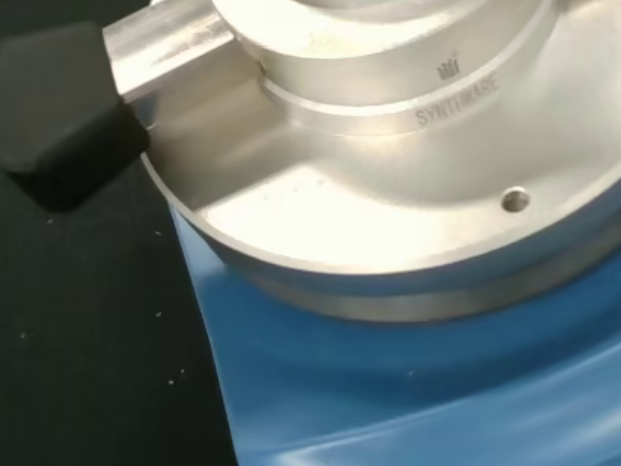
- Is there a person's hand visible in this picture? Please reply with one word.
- No
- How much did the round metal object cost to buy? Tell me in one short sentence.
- I can't tell its price from a photo.
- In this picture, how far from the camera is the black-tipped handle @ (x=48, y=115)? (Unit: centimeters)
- 21.4 centimetres
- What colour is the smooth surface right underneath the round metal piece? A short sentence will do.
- The surface underneath it is blue.
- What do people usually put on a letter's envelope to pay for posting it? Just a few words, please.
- A postage stamp
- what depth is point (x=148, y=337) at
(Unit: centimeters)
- 30.5 centimetres
